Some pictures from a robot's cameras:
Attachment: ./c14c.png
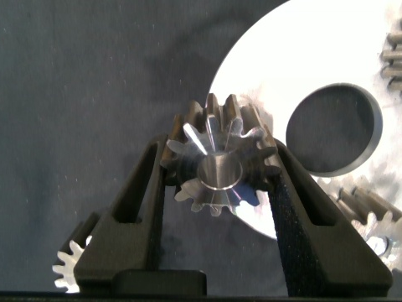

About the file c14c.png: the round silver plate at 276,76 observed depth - 13.8 cm.
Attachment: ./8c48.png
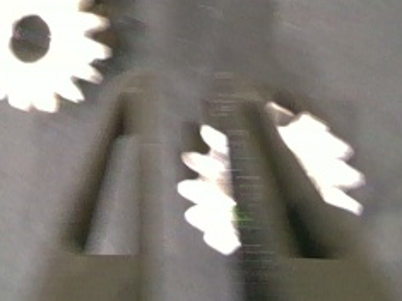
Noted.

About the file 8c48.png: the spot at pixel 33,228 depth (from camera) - 20.2 cm.
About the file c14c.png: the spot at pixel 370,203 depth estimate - 14.4 cm.
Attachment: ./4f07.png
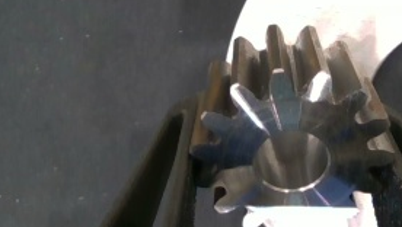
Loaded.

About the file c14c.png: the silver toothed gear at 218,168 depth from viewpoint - 10.0 cm.
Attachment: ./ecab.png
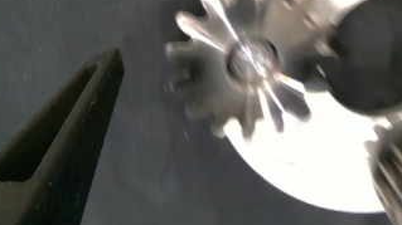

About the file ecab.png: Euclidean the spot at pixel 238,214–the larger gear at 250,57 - 8.9 cm.
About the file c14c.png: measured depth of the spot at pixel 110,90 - 14.6 cm.
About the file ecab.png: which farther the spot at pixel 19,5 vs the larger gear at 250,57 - The spot at pixel 19,5.
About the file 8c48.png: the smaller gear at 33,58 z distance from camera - 16.5 cm.
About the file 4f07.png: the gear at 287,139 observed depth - 9.8 cm.
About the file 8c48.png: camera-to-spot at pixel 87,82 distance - 18.4 cm.
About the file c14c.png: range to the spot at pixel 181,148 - 9.9 cm.
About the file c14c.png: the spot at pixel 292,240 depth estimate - 8.6 cm.
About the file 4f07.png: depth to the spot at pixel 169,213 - 8.5 cm.
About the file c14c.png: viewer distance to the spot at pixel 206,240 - 17.6 cm.
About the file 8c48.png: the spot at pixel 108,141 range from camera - 10.5 cm.
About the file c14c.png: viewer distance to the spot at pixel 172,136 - 10.1 cm.
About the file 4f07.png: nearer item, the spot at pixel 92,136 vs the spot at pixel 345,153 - The spot at pixel 345,153.
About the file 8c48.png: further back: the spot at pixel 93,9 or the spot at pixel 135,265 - The spot at pixel 93,9.
